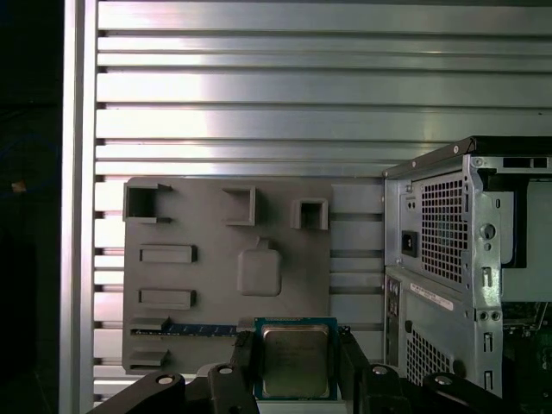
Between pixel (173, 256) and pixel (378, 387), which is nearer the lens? pixel (378, 387)
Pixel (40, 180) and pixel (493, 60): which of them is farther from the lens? pixel (40, 180)
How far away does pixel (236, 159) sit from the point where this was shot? about 14.6 in
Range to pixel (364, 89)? about 14.6 in
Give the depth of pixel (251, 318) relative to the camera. about 14.2 in
